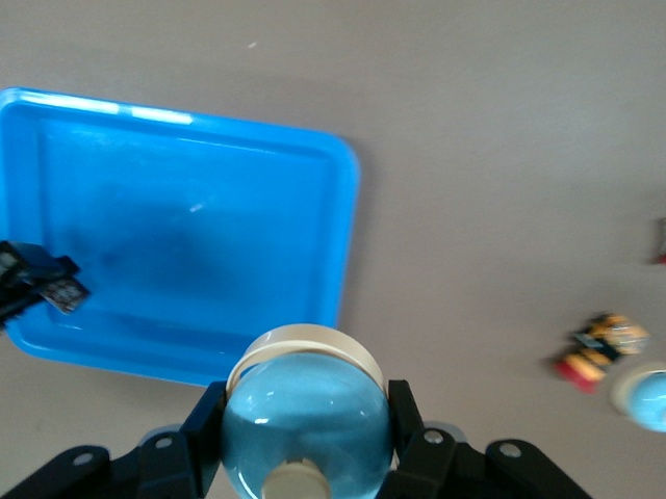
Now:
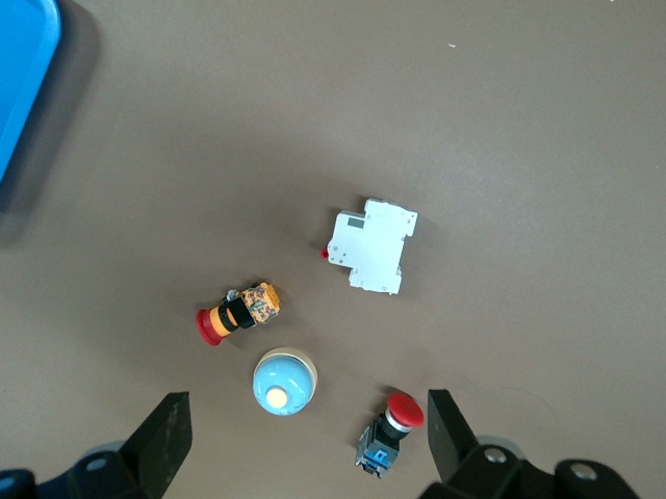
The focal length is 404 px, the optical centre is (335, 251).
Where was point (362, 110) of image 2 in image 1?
out of view
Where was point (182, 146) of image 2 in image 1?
[486, 223]
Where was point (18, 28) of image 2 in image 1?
[291, 182]
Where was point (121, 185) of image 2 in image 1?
[432, 283]
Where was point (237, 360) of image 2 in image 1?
[592, 394]
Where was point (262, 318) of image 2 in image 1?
[638, 350]
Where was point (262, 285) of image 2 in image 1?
[611, 319]
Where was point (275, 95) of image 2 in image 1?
[570, 137]
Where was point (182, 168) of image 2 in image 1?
[491, 244]
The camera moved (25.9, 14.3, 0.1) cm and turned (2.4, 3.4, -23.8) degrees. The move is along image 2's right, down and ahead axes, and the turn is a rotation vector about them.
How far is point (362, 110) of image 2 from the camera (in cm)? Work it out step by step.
In image 1: out of view, so can't triangulate
Depth ~ 35.8 cm
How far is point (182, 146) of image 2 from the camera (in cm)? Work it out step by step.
In image 1: (486, 223)
Lens distortion: small
With the camera's turn undone = (486, 223) rotated by (-2.4, -3.4, 23.8) degrees = (455, 297)
Parallax in x = 455 - 182 = 273 px
Pixels from centre = 455 - 335 = 120 px
Depth = (focal length * move right - pixels from centre * move ahead) / parallax = (404 * 25.9 - 120 * 0.1) / 273 = (10463.6 - 12) / 273 = 10451.6 / 273 = 38.3 cm
